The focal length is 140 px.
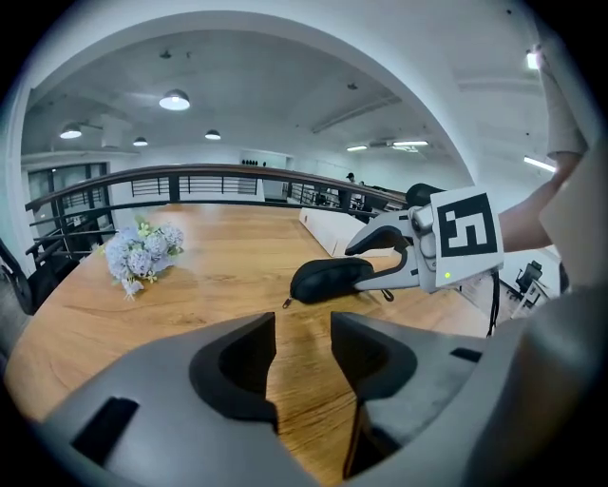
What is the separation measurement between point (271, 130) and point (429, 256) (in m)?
5.770

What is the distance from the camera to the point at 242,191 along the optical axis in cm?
497.2

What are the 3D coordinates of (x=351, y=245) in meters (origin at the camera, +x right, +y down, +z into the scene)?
(0.078, 0.005, 0.225)

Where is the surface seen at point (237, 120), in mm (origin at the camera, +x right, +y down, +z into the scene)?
(-2042, -3895, 3511)

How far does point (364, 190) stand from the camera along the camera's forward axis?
1125mm

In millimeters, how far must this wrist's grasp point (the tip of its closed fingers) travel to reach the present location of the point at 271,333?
38

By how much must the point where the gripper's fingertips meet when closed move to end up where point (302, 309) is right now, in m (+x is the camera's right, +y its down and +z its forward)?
(-0.008, 0.050, 0.101)

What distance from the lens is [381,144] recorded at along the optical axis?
3784mm

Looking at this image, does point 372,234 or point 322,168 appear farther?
point 322,168

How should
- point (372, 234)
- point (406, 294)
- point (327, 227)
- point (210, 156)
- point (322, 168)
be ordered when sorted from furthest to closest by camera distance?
point (322, 168) → point (210, 156) → point (327, 227) → point (406, 294) → point (372, 234)

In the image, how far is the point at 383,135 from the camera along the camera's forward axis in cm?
352.4

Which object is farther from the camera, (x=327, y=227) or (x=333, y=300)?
(x=327, y=227)

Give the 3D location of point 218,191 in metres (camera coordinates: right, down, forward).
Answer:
(-3.053, -1.861, 4.614)

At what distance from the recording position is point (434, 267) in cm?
11.8

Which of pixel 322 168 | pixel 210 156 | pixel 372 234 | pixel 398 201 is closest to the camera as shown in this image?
pixel 372 234

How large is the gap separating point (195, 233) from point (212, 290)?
258 mm

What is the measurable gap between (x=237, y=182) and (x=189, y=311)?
5724 millimetres

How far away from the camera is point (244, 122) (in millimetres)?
3639

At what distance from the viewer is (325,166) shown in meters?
5.408

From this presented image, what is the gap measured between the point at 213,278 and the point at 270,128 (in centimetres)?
565.3

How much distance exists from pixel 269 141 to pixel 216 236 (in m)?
5.576

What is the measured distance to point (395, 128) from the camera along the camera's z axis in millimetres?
2960

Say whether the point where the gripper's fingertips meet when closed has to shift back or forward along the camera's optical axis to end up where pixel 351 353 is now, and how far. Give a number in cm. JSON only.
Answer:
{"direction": "back", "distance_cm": 3.9}

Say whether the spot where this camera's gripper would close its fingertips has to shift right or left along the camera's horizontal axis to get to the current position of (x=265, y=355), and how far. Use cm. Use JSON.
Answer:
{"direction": "left", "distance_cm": 3.1}

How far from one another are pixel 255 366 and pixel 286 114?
5626mm

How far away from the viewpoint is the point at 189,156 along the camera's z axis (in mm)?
3760

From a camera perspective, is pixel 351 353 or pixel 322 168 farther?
pixel 322 168
